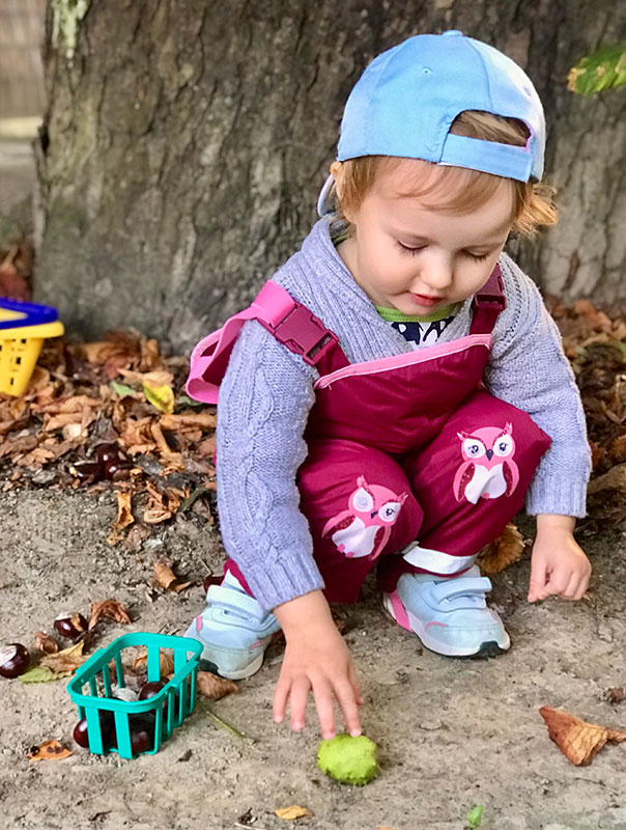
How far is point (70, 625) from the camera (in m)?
2.143
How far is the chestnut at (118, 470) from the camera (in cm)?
268.6
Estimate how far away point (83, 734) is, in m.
1.738
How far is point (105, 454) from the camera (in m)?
2.730
